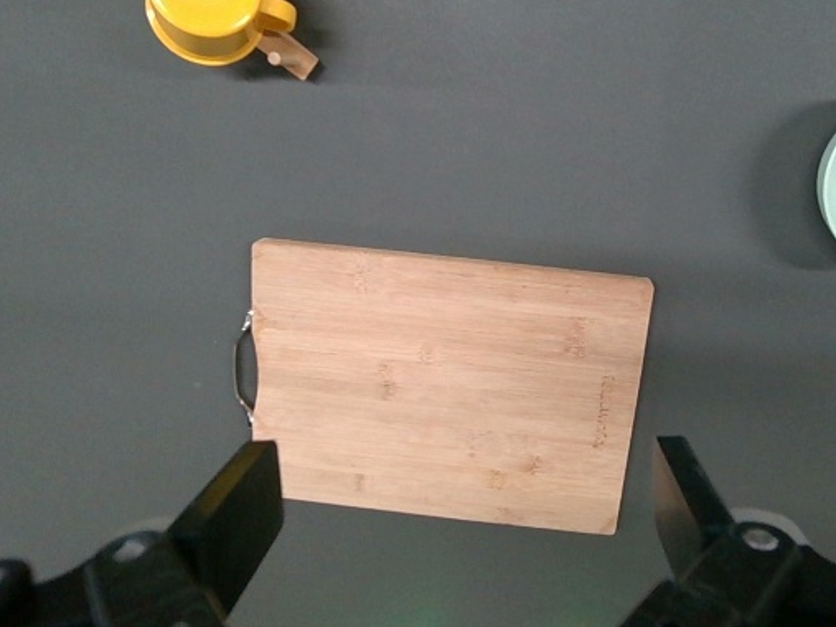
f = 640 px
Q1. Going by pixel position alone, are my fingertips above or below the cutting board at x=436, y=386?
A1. below

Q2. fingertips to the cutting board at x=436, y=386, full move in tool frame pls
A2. left by 0.053 m / down by 0.098 m / forward by 0.376 m

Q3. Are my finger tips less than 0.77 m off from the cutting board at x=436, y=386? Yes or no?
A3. yes

